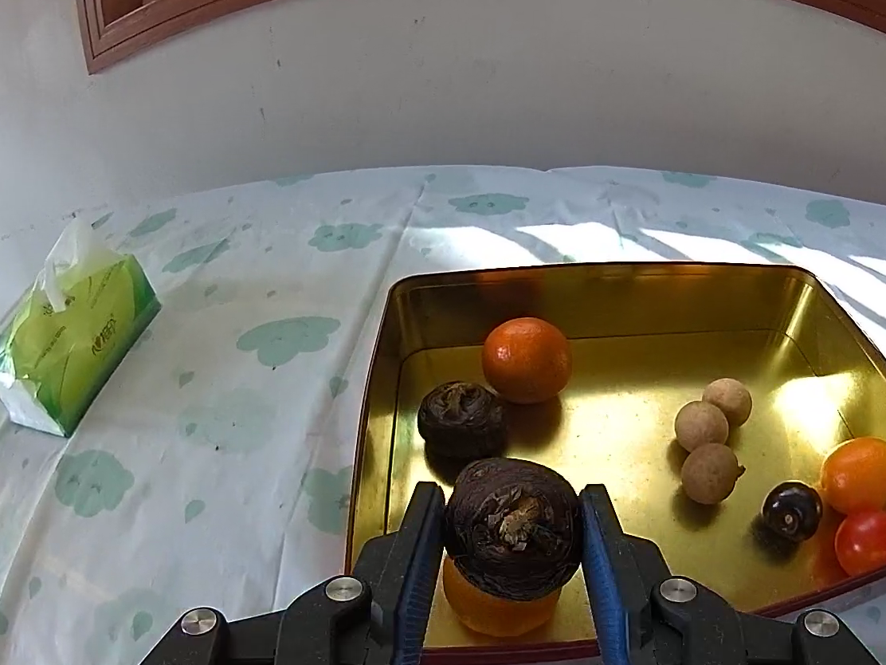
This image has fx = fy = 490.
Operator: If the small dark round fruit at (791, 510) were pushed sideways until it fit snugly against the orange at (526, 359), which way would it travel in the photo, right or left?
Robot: left
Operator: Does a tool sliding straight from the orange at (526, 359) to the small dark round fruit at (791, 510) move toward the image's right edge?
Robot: yes
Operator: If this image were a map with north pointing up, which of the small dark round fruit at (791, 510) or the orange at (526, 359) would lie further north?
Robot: the orange
